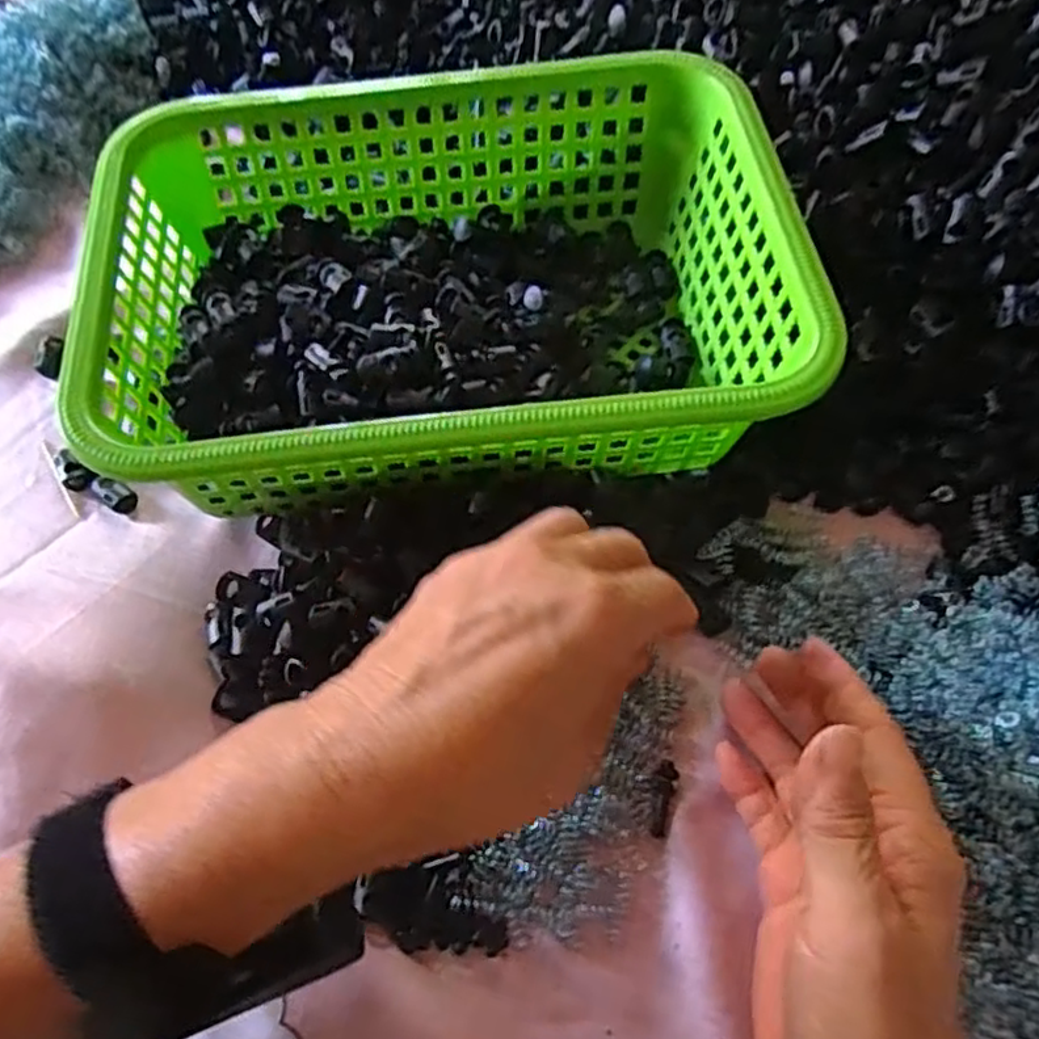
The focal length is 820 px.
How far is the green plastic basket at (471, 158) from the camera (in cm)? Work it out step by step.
Opposite edges: (56, 393), (844, 313)
Real size: about 36.5 cm
Apparent size = sqrt((844 - 56)^2 + (393 - 313)^2) = 792 px
Distance from the camera = focal length * real size / apparent size = 820 * 36.5 / 792 = 37.8 cm
